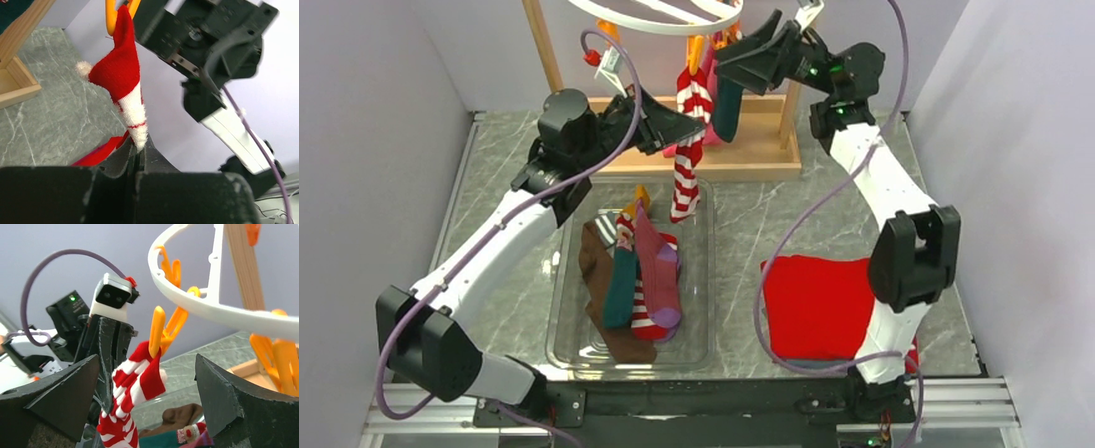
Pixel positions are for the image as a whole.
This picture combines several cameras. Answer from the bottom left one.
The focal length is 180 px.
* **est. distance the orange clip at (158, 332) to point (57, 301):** 209 millimetres
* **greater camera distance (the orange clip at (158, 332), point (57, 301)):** point (57, 301)
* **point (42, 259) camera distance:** 687 millimetres
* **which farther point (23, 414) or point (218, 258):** point (218, 258)
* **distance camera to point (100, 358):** 238 millimetres
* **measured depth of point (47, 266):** 701 millimetres
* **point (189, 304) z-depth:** 154 millimetres
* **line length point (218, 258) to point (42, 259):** 728 millimetres
